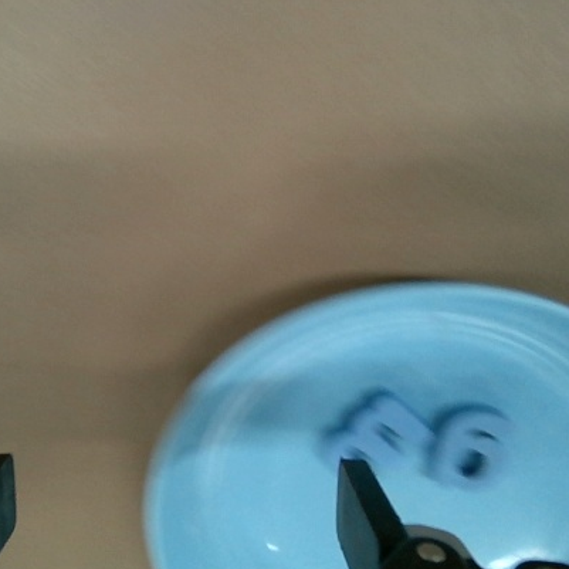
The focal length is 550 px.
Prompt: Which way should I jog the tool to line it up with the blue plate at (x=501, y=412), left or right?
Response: Should be right.

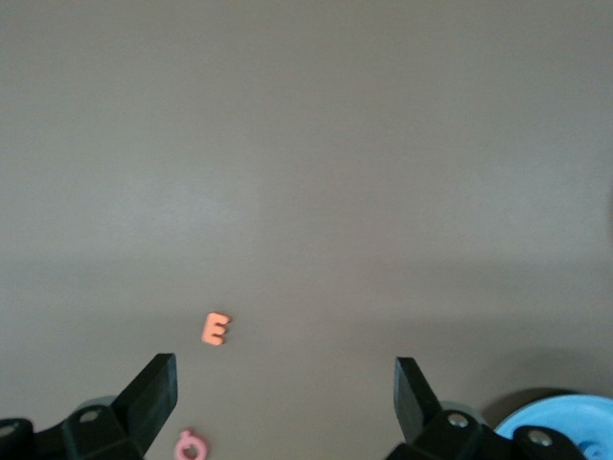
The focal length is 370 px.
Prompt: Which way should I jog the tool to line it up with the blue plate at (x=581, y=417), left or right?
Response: Should be right.

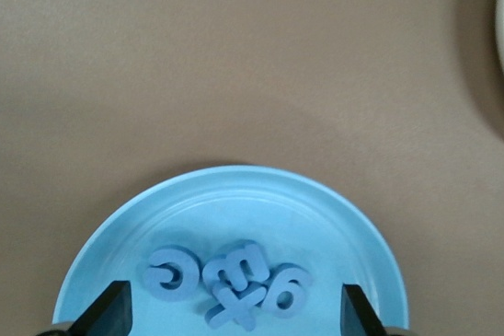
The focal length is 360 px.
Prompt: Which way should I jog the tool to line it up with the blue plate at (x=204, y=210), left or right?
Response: Should be left.

